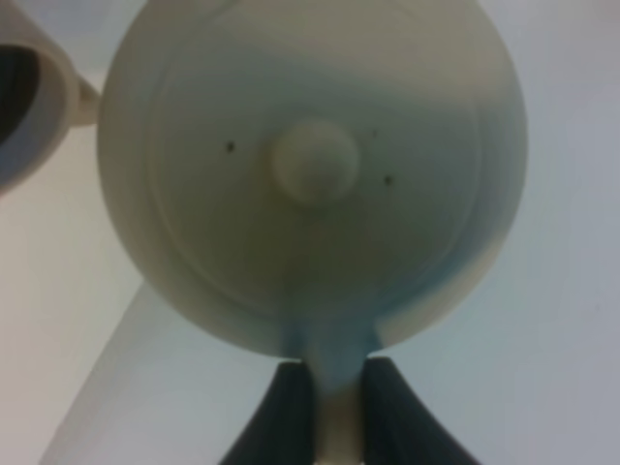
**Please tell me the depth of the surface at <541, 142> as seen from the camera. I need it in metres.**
0.305

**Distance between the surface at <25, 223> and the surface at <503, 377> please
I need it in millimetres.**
269

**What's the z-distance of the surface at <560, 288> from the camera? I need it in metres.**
0.316

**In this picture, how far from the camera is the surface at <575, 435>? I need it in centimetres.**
33.5

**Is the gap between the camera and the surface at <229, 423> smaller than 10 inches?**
nope

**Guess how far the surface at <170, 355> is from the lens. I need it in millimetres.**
439

